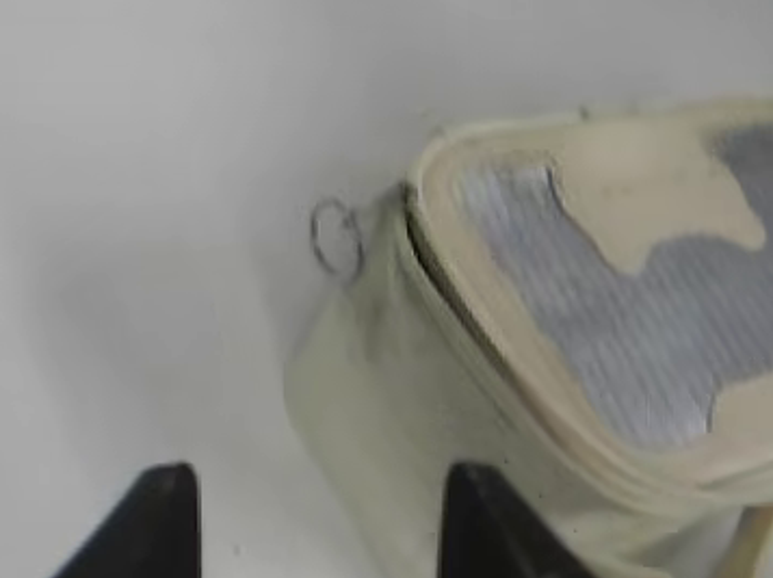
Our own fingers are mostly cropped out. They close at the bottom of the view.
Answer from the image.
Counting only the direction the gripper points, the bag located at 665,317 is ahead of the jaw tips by 20.6 cm.
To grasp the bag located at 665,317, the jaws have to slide right.
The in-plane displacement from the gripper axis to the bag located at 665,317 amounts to 11.1 cm to the right and 6.2 cm down.
